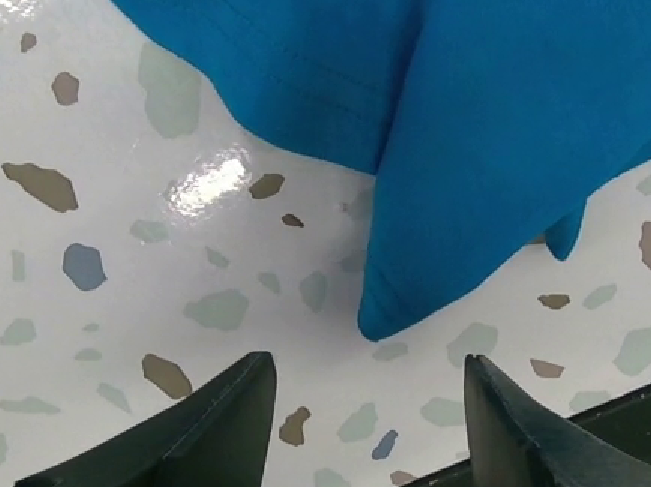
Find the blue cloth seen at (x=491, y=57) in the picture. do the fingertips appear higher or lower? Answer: lower
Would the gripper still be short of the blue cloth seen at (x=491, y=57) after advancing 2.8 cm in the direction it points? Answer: yes
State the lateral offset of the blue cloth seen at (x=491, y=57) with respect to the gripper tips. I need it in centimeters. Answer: right: 2.9 cm
